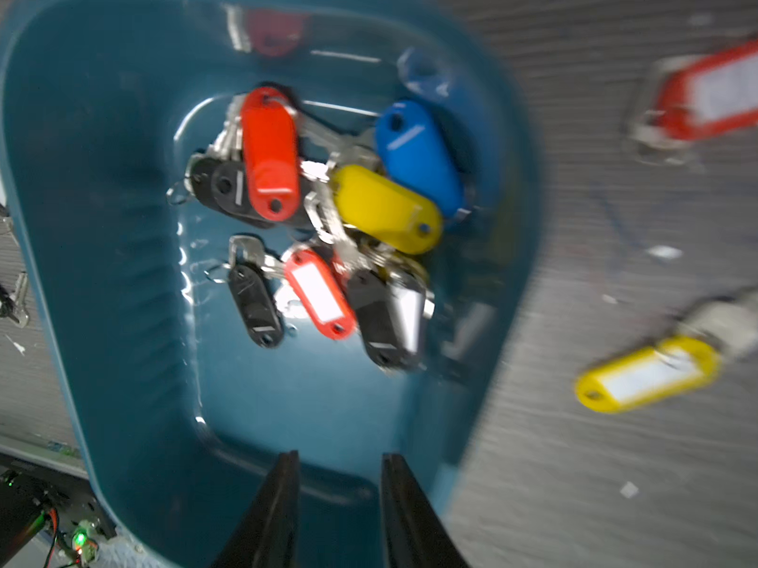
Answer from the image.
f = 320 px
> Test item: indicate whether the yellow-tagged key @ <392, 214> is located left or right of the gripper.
right
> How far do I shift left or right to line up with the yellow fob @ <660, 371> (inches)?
right by 4.9 in
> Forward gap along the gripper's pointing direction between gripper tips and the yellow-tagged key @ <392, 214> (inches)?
2.4 in
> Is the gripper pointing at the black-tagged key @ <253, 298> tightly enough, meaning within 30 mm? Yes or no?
no
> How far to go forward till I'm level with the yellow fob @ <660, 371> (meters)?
0.038 m
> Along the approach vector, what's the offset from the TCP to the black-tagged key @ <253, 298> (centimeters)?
7.7 cm
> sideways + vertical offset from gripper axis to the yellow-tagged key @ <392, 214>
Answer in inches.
right by 0.6 in; up by 2.2 in
